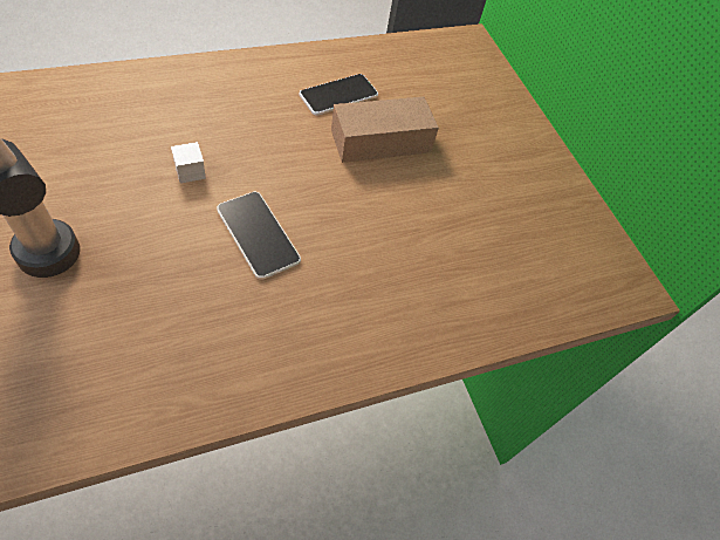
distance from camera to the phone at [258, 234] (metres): 0.912
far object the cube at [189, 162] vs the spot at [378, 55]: spot at [378, 55]
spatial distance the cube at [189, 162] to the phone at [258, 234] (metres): 0.165
